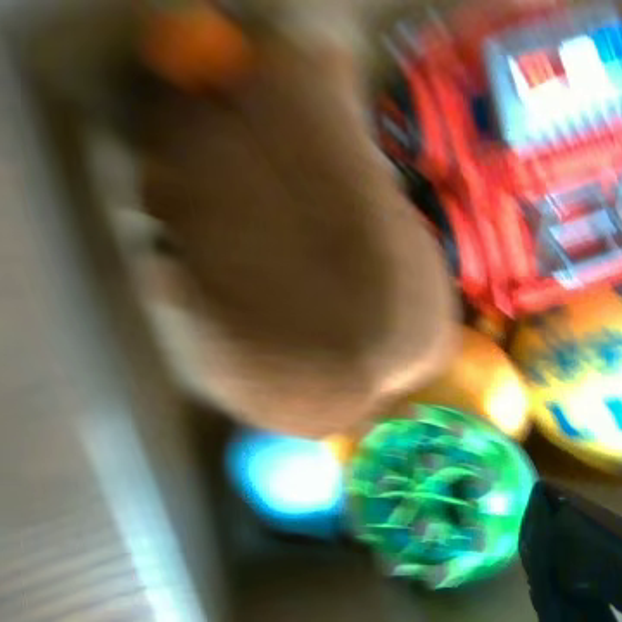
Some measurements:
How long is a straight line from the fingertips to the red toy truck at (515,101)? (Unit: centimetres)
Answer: ~14.5 centimetres.
